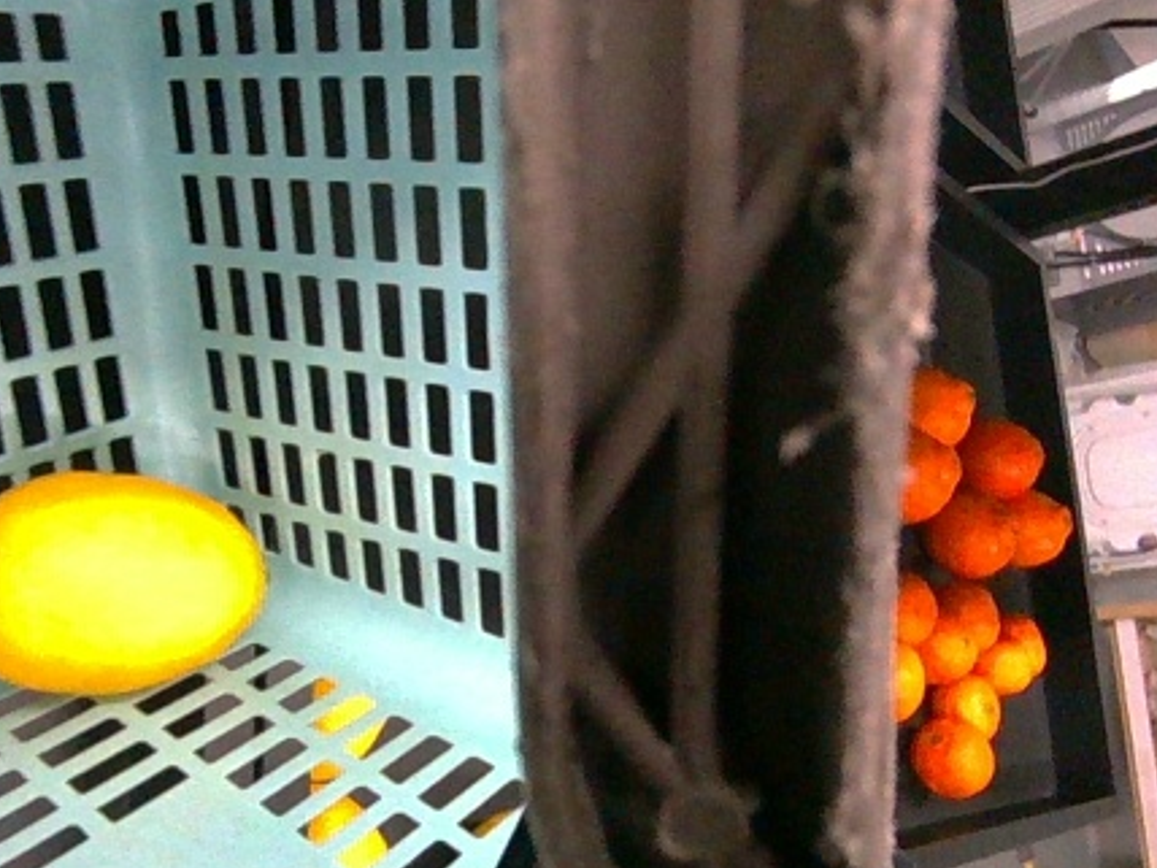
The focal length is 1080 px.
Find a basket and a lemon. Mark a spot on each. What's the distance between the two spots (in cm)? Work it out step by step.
Basket: at (95, 125), depth: about 30.9 cm
Lemon: at (90, 585), depth: about 28.7 cm
Offset in the image plane: about 13.1 cm
Depth offset = 30.9 - 28.7 = 2.2 cm
Distance = sqrt(offset in the image plane^2 + depth offset^2) = sqrt(13.1^2 + 2.2^2) = 13.3 cm
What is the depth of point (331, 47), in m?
0.271
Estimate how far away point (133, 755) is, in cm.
28.5
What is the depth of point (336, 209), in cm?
28.8
